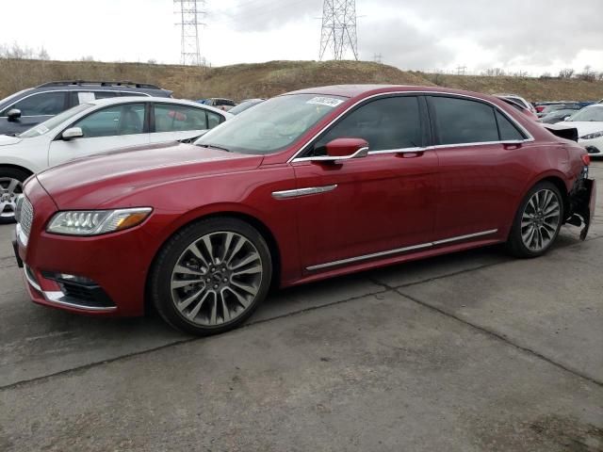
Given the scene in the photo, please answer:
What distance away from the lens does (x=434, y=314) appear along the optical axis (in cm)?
368

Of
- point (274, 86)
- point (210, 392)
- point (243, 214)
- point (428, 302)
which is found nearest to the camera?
point (210, 392)

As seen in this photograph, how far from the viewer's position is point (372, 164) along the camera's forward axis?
379 centimetres

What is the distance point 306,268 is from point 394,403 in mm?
1270

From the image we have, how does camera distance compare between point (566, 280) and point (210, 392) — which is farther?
point (566, 280)

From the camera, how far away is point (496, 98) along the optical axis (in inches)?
193

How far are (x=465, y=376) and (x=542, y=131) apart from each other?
3026 millimetres

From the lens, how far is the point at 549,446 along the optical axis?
230 centimetres

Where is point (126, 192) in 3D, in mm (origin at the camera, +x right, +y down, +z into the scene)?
(-1007, -193, 2990)

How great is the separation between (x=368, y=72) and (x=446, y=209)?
183 feet

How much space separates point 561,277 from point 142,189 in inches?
140

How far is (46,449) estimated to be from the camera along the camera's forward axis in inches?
88.7

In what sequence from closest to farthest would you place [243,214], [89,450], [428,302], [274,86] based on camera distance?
1. [89,450]
2. [243,214]
3. [428,302]
4. [274,86]

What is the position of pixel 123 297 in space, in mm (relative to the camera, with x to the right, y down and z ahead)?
(-1035, 415, 3023)

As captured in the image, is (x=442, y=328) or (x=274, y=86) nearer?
(x=442, y=328)

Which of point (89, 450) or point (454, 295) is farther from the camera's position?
point (454, 295)

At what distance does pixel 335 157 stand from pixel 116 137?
4274 mm

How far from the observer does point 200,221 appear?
3.14 metres

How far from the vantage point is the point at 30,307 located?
12.3ft

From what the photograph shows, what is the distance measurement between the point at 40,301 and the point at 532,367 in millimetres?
2931

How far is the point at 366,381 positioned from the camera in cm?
280

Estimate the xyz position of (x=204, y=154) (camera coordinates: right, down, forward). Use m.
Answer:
(-0.67, -0.50, 3.62)

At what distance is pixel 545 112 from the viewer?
835 inches
